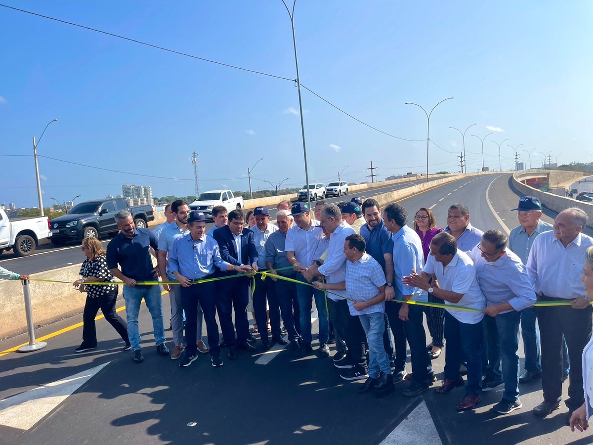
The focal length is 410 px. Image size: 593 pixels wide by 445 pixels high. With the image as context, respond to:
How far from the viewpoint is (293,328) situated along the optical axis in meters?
5.89

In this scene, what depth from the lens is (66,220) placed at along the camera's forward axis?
19.0 meters

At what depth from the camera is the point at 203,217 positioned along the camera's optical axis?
5.71 metres

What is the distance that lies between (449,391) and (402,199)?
34390mm

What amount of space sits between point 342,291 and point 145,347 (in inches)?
126

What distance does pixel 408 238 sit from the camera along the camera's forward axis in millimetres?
4480

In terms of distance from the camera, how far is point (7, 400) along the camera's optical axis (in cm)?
466

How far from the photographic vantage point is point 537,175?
261 ft

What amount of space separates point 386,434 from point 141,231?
4083mm

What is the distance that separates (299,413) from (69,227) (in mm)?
18151

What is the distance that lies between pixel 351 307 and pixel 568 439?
2.22 m

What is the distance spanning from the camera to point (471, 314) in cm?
406

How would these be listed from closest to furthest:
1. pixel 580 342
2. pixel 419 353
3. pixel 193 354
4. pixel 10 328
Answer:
pixel 580 342, pixel 419 353, pixel 193 354, pixel 10 328

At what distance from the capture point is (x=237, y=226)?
5914mm

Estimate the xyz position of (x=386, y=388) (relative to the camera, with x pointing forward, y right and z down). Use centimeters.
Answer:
(437, 95, 176)

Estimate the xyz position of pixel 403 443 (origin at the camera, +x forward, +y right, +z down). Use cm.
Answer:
(354, 92, 189)

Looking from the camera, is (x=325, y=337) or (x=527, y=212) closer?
(x=527, y=212)

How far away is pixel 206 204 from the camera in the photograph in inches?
1062

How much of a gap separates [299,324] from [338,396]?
74.2 inches

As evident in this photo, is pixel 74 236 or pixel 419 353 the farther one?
pixel 74 236

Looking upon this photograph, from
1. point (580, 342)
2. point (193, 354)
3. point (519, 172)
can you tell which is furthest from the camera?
point (519, 172)

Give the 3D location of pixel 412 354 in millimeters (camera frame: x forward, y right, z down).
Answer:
(4504, 1263, 1441)

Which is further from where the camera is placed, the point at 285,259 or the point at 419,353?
the point at 285,259
